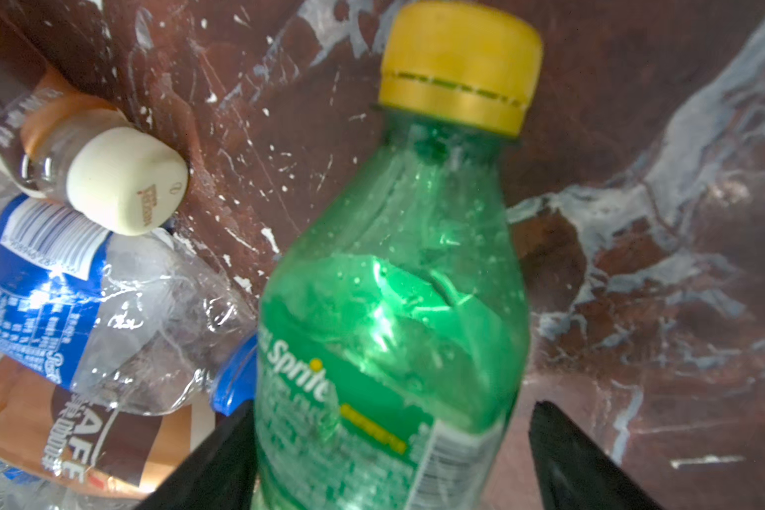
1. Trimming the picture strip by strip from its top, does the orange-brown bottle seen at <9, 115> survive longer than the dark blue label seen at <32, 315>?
No.
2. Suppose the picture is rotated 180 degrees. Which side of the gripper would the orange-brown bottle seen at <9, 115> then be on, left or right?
Right.
